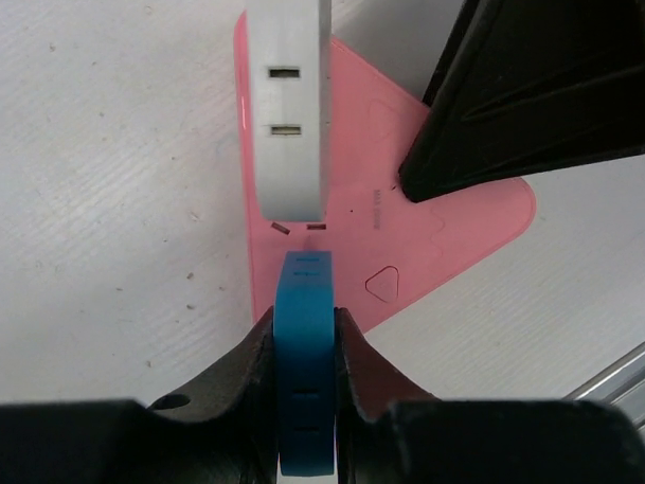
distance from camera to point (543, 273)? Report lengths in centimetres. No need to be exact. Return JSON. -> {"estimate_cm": 22}
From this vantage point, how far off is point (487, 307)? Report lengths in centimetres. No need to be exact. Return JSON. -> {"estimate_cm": 22}
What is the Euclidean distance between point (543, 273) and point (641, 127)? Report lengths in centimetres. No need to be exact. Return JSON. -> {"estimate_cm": 13}
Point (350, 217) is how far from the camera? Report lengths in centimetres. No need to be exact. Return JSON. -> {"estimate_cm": 16}
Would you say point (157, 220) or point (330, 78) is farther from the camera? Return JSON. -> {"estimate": "point (157, 220)"}
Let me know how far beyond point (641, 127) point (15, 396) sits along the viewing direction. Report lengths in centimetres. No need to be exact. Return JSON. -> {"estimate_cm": 9}
